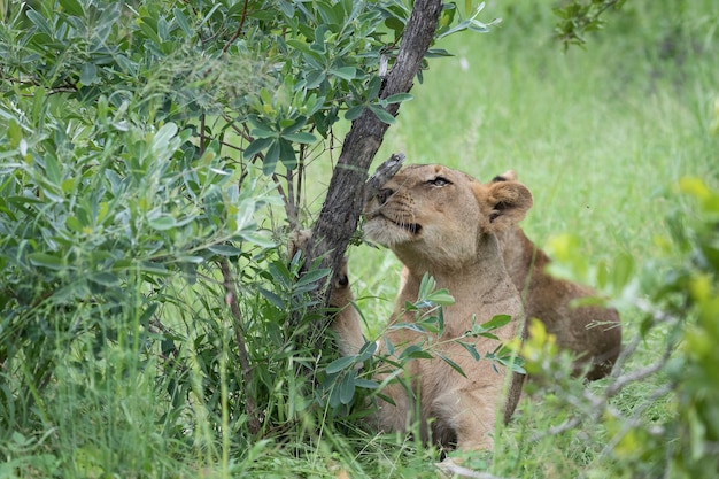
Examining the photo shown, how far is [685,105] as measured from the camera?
1836 cm

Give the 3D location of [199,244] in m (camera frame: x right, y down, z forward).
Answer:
(-0.46, 0.01, 6.19)

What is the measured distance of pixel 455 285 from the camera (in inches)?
334

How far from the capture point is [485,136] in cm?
1689

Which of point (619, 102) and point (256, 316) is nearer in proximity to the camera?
point (256, 316)

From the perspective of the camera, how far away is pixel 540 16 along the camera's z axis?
70.7 ft

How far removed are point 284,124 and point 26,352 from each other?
3.38 feet

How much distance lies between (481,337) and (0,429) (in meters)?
2.60

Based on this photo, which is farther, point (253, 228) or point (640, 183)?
point (640, 183)

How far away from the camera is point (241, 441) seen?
711cm

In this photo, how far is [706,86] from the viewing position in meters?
17.2

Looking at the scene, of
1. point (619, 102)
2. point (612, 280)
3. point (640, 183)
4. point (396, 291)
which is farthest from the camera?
point (619, 102)

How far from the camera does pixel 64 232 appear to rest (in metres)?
5.69

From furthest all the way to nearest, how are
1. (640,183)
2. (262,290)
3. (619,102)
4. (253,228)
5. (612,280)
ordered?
1. (619,102)
2. (640,183)
3. (262,290)
4. (253,228)
5. (612,280)

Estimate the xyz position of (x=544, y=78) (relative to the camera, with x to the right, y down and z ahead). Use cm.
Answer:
(171, -148, 1995)

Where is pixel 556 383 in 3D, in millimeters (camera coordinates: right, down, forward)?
(444, 323, 4875)

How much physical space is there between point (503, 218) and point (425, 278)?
1683mm

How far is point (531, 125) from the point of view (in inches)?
693

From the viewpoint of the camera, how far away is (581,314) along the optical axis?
1125 cm

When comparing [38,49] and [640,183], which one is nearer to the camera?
[38,49]

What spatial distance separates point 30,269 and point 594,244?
7829 millimetres

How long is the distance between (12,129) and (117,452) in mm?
929

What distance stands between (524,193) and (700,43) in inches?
469
